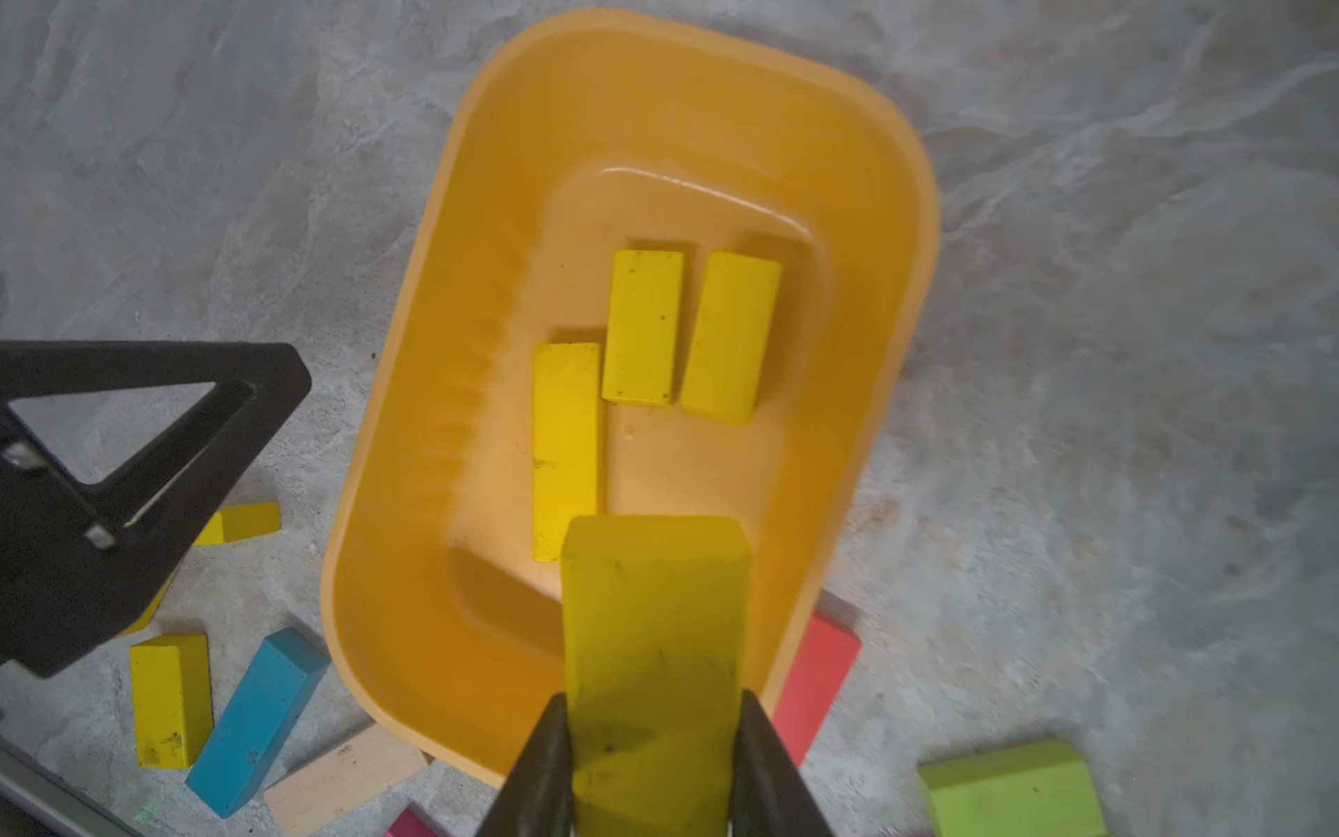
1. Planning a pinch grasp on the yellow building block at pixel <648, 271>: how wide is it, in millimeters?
30 mm
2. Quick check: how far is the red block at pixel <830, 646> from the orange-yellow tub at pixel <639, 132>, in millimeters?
213 mm
